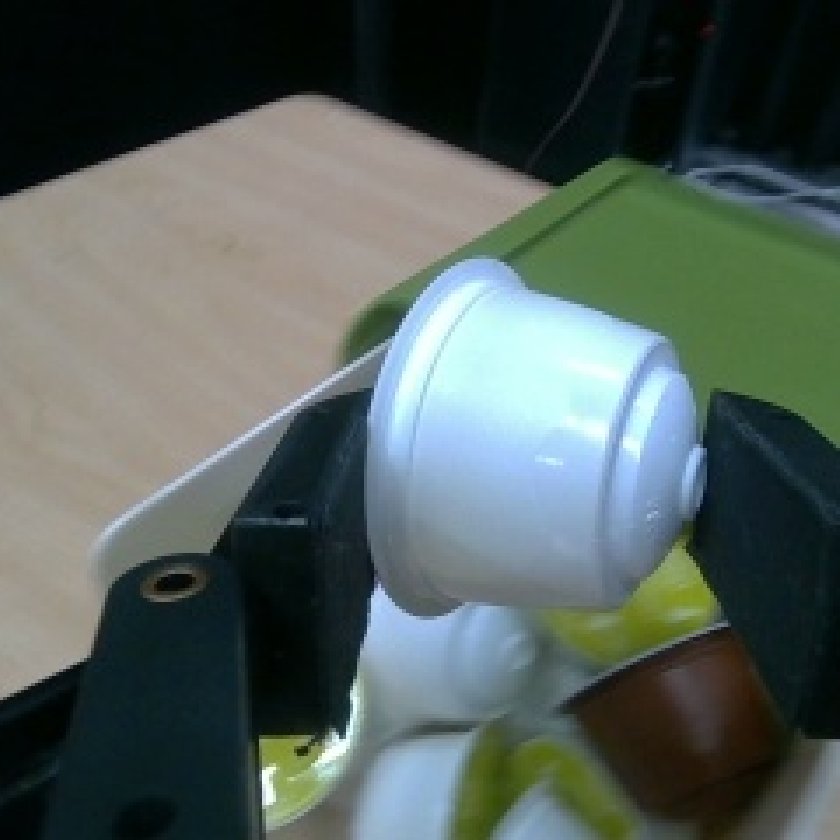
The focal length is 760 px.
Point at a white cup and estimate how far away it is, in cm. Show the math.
Pixel: (533, 453)
Edge pixels: (372, 437), (694, 437)
Size in pixels = 694 - 372 = 322 px
True size ≈ 4.1 cm
Depth = focal length * true size / size in pixels = 760 * 4.1 / 322 = 9.7 cm
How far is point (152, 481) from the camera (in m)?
0.308
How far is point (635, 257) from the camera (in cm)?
23.6
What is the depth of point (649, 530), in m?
0.092
